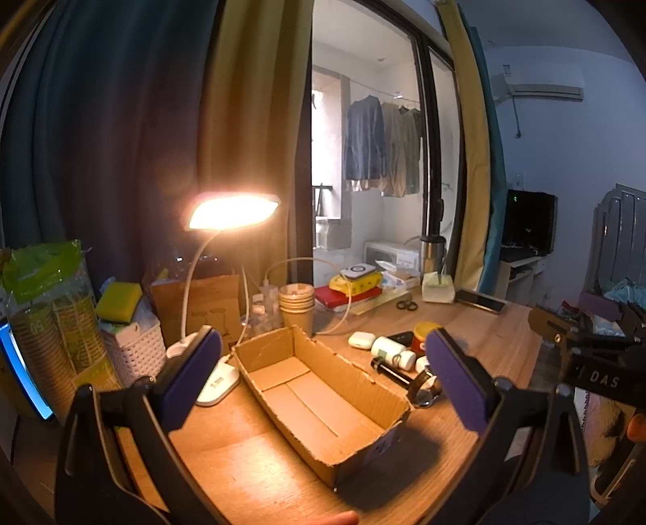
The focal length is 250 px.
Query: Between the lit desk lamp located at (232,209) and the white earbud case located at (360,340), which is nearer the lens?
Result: the lit desk lamp
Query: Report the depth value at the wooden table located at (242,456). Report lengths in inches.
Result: 8.9 inches
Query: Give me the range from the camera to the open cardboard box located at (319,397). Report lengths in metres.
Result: 0.338 metres
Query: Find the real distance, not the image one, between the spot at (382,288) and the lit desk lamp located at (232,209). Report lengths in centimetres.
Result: 53.4 centimetres
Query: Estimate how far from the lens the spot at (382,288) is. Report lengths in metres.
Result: 0.693 metres
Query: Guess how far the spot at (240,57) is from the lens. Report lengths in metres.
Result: 0.397 metres
